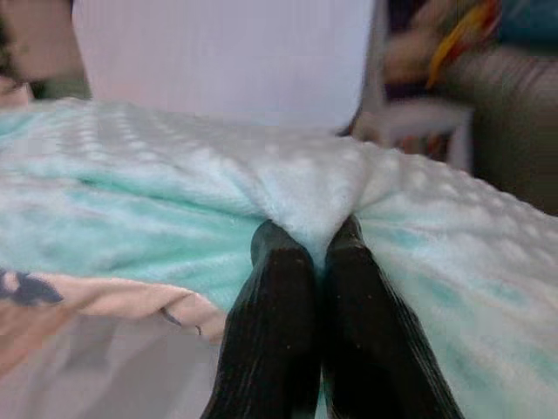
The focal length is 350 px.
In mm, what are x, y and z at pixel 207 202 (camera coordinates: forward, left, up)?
(109, 22, 1)

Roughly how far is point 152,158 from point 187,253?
40 mm

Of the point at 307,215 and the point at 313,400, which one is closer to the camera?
the point at 313,400

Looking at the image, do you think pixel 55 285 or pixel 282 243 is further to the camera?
pixel 55 285

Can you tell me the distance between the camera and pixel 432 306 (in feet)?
0.315

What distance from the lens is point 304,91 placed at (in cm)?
34.7

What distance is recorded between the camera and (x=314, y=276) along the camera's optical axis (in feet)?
0.230

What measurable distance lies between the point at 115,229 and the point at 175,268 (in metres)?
0.024

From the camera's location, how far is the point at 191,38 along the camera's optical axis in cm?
37.4

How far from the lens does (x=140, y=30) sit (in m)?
0.392

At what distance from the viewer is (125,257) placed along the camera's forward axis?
109 mm

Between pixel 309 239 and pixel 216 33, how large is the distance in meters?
0.346

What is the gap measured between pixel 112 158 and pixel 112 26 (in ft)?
1.185

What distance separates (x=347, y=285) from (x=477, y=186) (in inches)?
5.59

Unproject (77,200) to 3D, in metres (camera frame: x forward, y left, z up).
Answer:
(0.118, 0.068, 0.002)

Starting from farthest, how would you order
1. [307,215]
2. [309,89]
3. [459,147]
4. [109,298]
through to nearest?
[459,147], [309,89], [109,298], [307,215]

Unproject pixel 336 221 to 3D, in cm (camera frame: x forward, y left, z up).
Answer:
(8.4, -1.3, -0.3)

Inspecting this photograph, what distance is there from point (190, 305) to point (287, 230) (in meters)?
0.043

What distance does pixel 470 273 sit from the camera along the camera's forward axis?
0.105 metres

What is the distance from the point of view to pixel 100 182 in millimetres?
120

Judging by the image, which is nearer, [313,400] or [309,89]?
[313,400]

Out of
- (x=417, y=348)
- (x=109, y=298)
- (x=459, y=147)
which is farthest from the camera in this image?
(x=459, y=147)

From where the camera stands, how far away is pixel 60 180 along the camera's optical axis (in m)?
0.126
